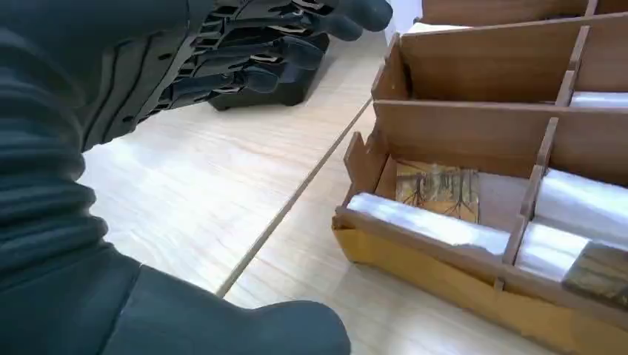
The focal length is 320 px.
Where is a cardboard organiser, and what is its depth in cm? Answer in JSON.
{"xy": [474, 86], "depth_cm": 21.2}
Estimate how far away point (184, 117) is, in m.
0.549
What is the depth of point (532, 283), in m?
0.138
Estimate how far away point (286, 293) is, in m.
0.245
